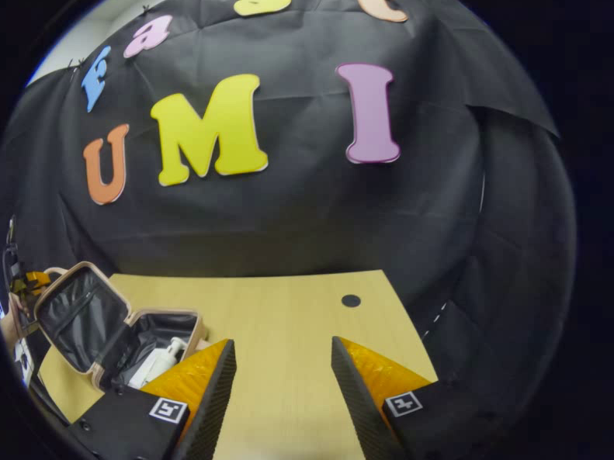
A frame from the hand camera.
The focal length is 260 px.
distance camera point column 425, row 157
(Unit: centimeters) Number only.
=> 74
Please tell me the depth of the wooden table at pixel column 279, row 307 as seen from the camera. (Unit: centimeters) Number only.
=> 69
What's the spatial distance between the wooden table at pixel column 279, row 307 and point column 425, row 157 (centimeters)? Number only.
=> 70
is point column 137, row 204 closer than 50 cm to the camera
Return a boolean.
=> false
